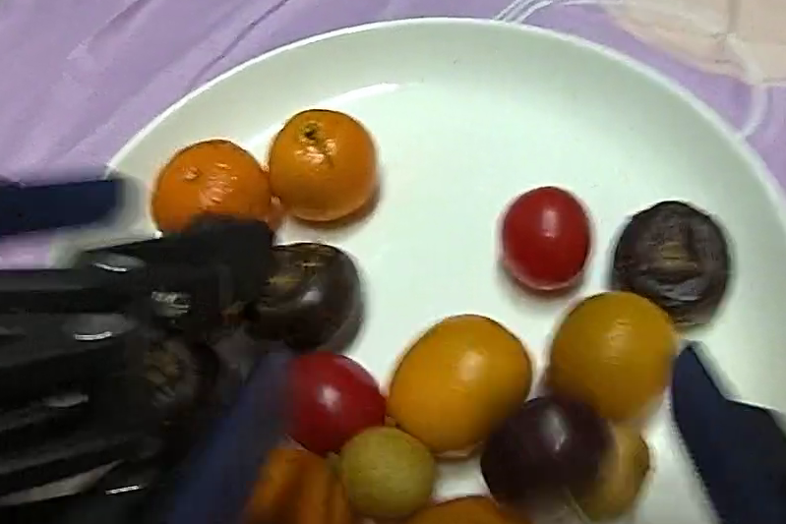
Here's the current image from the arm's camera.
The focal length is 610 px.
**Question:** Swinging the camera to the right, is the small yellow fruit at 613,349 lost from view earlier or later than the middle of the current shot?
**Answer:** later

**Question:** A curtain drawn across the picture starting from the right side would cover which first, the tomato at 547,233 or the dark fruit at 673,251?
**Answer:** the dark fruit

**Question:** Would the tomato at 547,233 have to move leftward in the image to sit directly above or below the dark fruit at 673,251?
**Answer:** no

